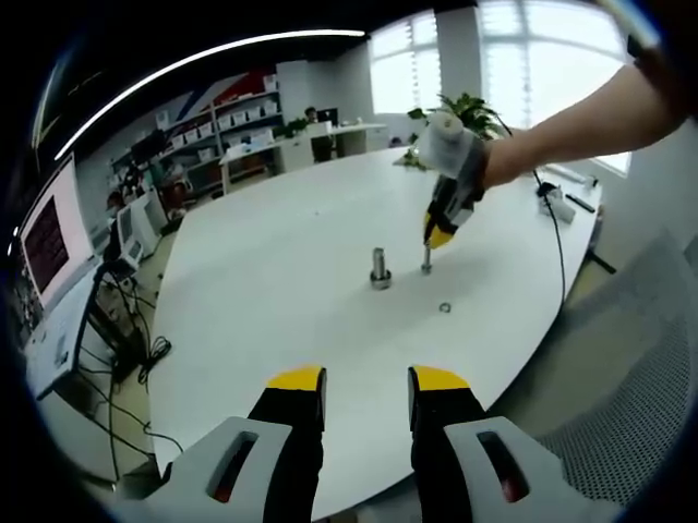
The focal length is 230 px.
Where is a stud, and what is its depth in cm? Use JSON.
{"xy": [380, 267], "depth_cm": 35.6}
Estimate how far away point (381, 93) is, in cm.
338.0
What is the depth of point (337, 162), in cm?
109.9
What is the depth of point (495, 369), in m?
0.239
